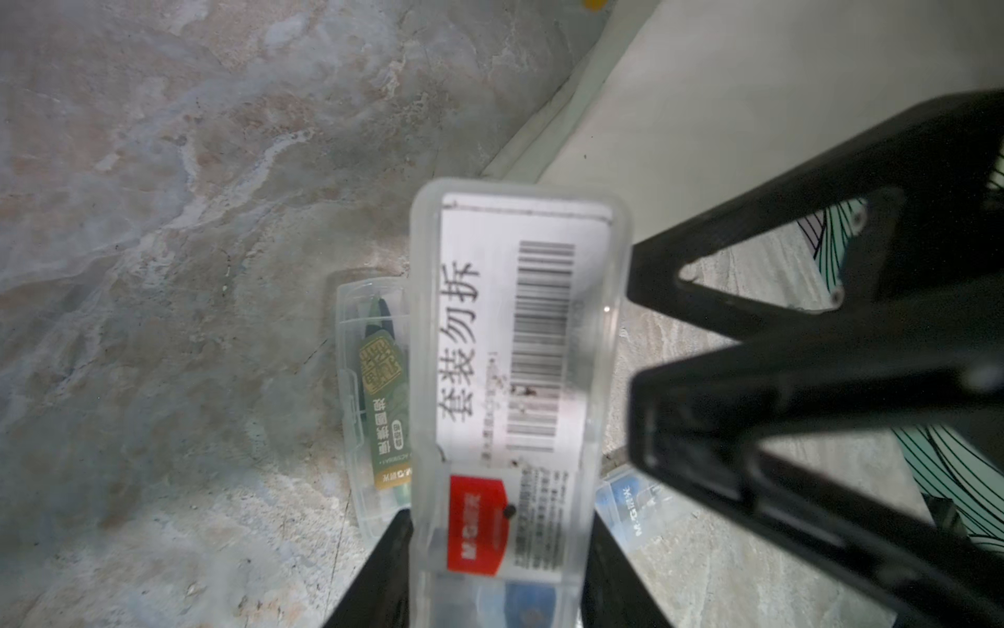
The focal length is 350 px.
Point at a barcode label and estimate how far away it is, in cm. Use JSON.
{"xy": [545, 260], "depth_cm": 6.8}
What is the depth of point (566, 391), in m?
0.076
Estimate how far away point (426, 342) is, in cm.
7.5
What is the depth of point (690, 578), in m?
0.252
